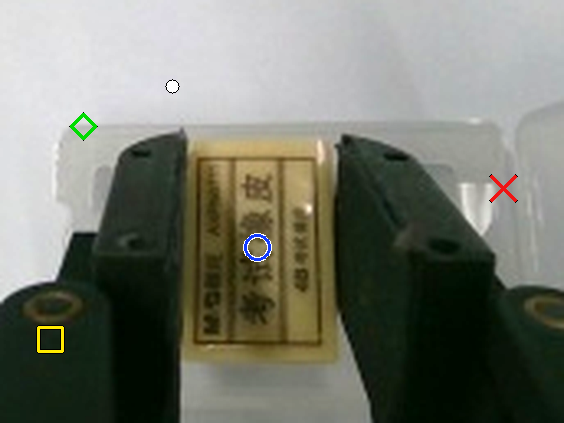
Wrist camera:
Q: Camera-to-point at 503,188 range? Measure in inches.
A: ~5 inches
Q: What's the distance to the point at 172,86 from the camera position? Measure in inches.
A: ~5 inches
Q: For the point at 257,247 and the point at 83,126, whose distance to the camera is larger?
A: the point at 83,126
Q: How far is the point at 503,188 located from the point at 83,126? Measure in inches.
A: ~3 inches
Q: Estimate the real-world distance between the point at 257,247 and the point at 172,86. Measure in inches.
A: ~2 inches
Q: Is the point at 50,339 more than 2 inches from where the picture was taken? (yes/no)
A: yes
